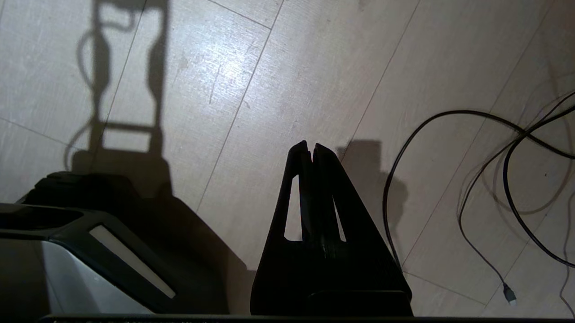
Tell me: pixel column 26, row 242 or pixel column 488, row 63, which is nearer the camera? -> pixel column 26, row 242
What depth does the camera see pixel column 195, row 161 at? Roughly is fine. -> approx. 0.51 m
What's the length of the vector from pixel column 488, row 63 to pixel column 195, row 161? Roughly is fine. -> approx. 0.53 m
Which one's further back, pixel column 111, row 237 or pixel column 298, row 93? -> pixel column 298, row 93
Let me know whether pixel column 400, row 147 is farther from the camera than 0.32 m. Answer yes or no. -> yes
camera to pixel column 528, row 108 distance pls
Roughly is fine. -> approx. 0.51 m
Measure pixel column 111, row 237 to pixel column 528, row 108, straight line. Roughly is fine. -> approx. 0.67 m
